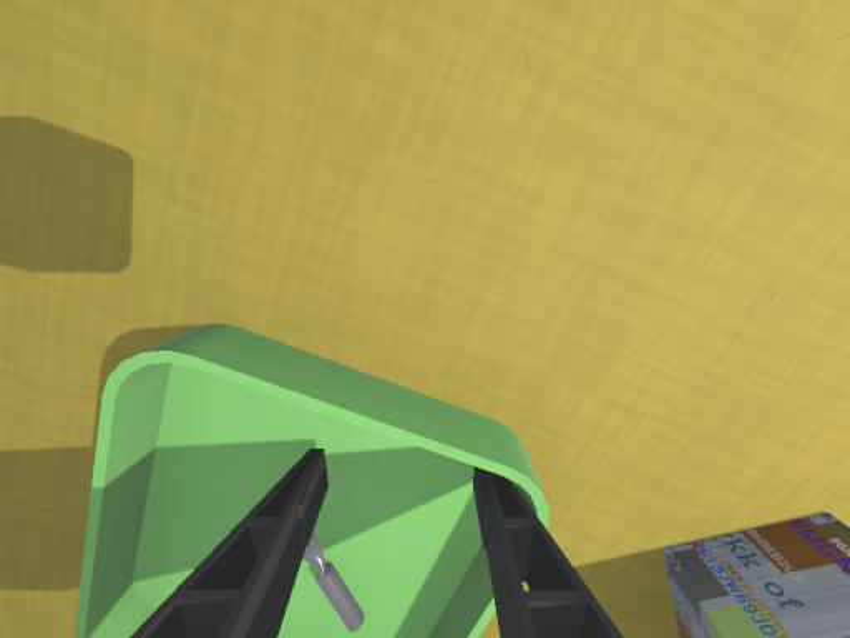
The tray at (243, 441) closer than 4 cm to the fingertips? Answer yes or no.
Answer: No
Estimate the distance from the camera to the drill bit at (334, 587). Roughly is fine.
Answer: Approx. 13 cm
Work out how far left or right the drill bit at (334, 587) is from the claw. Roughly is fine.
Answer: 3 cm to the left
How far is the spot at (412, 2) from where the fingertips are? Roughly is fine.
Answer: Approx. 14 cm
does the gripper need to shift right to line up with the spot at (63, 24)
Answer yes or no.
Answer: No
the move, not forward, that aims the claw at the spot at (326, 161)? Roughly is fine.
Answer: 2 cm to the left, 10 cm up
